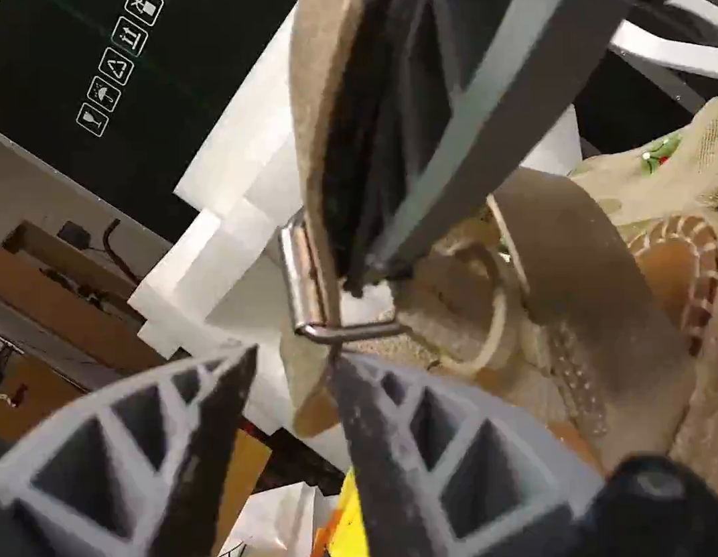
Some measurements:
How distant is point (x=92, y=195) from the small metal buckle @ (x=311, y=292) (centimeters)? Digits only. Answer: 161.4
Would you say the small metal buckle @ (x=311, y=292) sits under 26 centimeters away from the camera? (yes/no) Answer: yes
Any idea how far point (x=381, y=171) is from point (x=322, y=277) (centimeters)? Digits only. Answer: 2.1
By what amount is point (x=71, y=251) deeper than point (x=547, y=271) (centimeters)? Digits only. Answer: 290.0
So how far away from us is point (x=322, y=277) in this picture (centimeters)? Digits only. Answer: 11.1
What's the distance to point (x=92, y=195) from the camera position (centimeters)? Digits only. Answer: 157.7
